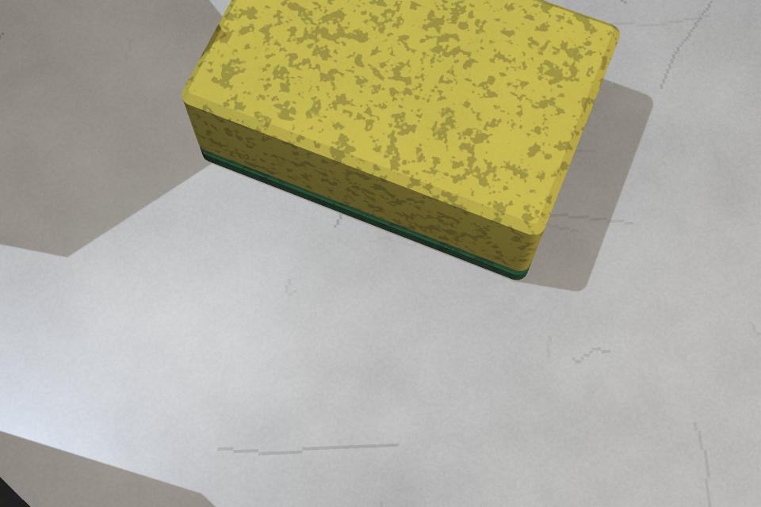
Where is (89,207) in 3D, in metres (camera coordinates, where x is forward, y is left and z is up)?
(0.286, 0.076, 0.012)

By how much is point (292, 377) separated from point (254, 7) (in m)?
0.09

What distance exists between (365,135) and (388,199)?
0.02 metres

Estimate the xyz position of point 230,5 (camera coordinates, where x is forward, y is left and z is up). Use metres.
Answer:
(0.268, 0.037, 0.061)

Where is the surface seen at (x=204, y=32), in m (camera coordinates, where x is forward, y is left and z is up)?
(0.304, 0.049, 0.062)

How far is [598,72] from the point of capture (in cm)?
26.1

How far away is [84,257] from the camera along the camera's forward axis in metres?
0.28

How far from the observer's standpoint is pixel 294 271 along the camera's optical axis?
0.28 metres

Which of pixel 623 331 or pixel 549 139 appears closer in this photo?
pixel 549 139

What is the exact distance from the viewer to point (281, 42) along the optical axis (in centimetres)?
26.3

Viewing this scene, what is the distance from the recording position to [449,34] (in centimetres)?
26.4

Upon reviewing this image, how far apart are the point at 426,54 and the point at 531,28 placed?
27 mm

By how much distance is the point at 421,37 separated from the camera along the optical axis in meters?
0.26

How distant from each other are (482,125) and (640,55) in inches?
2.81

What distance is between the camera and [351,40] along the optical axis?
0.26 meters

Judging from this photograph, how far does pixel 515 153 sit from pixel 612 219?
46 mm

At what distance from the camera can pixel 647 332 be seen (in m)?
0.28

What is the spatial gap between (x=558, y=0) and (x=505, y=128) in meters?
0.07

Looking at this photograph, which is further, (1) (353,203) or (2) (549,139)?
(1) (353,203)

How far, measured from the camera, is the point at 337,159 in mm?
255
